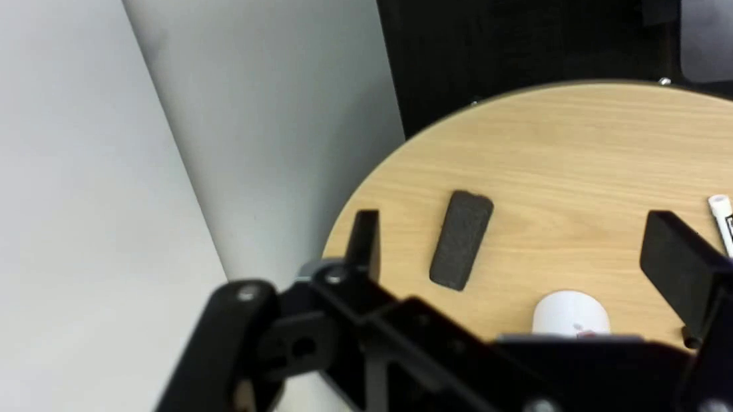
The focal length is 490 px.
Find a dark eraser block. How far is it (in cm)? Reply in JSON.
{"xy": [461, 240], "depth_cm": 57.9}
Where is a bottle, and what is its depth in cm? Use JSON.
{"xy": [570, 313], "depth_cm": 56.2}
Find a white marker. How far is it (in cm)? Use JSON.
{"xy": [726, 226], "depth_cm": 51.1}
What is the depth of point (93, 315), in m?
0.420
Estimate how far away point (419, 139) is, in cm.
57.9
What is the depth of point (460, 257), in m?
0.588
